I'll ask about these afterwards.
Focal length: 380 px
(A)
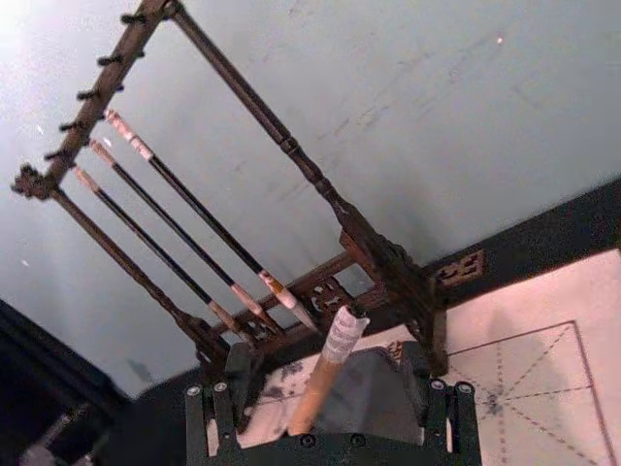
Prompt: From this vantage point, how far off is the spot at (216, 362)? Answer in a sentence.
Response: The distance between the lens and the spot at (216, 362) is 44.2 centimetres.

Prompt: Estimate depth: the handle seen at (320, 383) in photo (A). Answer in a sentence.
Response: The photo places the handle seen at (320, 383) in photo (A) at a depth of 20.3 centimetres.

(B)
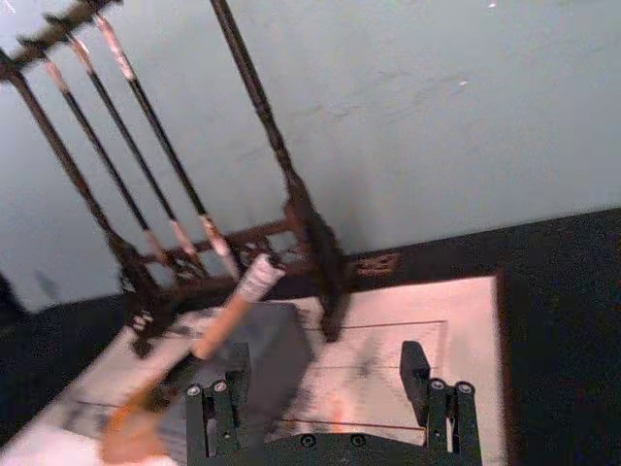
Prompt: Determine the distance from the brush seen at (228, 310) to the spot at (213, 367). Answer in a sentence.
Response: The distance separating the brush seen at (228, 310) and the spot at (213, 367) is roughly 5.7 centimetres.

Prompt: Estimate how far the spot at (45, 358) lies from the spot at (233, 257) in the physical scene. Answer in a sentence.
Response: The real-world distance between the spot at (233, 257) and the spot at (45, 358) is approximately 43.0 centimetres.

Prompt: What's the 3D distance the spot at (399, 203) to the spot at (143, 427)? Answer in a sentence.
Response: From the spot at (399, 203) to the spot at (143, 427) it is 33.2 centimetres.

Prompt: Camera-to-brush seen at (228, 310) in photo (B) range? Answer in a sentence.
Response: Looking through the camera, the brush seen at (228, 310) in photo (B) is about 24.2 centimetres away.

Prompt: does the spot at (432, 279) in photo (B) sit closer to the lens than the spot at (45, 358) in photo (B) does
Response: Yes

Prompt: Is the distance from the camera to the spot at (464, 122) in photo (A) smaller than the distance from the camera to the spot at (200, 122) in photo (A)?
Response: Yes

